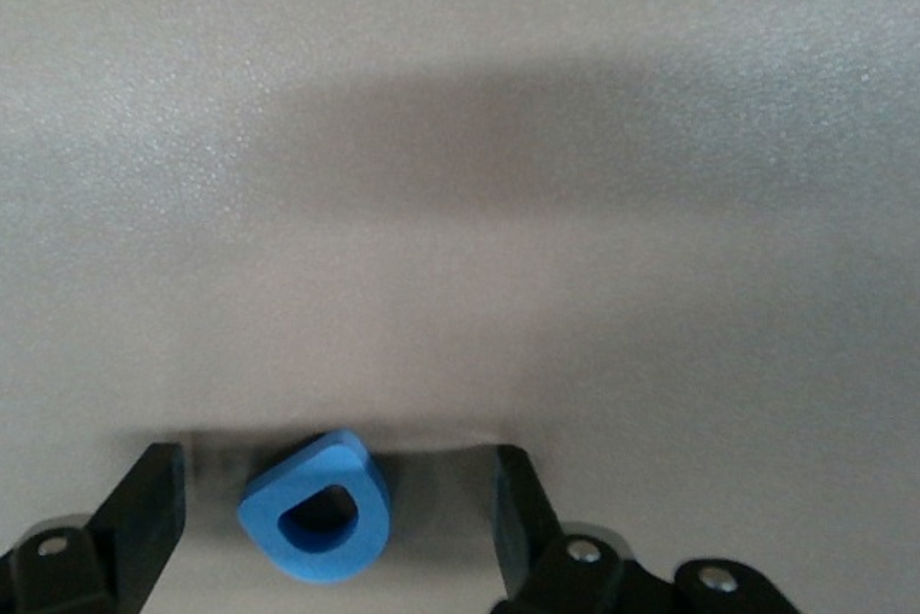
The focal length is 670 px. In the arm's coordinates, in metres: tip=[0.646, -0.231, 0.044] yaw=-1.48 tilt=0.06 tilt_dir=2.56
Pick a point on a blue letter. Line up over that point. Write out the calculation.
Blue letter: at (321, 509)
Where the gripper would land: (338, 484)
Gap right in the picture ~ -0.005 m
Gap up in the picture ~ -0.007 m
Picture right, in the arm's axes = (cos(yaw), sin(yaw)) = (cos(-1.48), sin(-1.48)) = (0.091, -0.996)
Picture up, in the arm's axes = (-sin(yaw), cos(yaw)) = (0.996, 0.091)
Move = gap right * picture right + gap up * picture up = -0.005 * (0.091, -0.996) + (-0.007) * (0.996, 0.091) = (-0.007, 0.004) m
New position = tip + move = (0.646, -0.231) + (-0.007, 0.004) = (0.639, -0.227) m
Length of the move = sqrt((-0.007)**2 + 0.004**2) = 0.008 m
Lined up before moving (within 0.02 m)? 0.008 < 0.02, so yes
